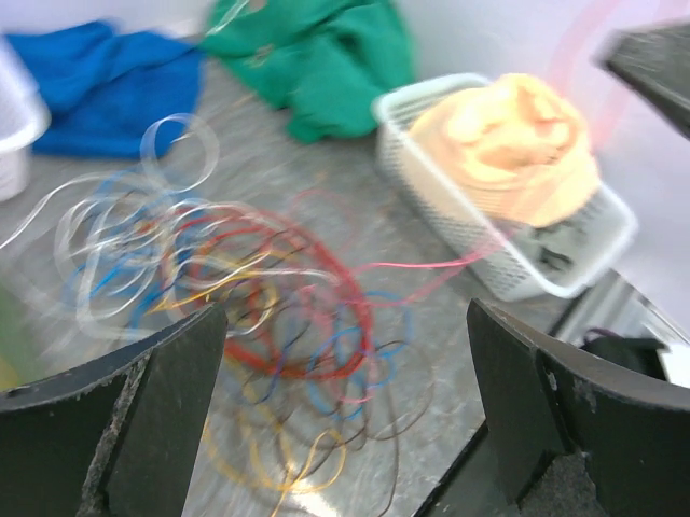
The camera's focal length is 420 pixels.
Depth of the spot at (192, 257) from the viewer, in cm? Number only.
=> 45.3
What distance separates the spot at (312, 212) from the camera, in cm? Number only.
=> 55.4
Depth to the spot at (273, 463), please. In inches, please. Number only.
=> 15.0
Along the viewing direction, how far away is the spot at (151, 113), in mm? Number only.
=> 549
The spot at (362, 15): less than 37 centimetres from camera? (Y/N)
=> N
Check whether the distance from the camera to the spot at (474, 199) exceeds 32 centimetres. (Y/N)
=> Y
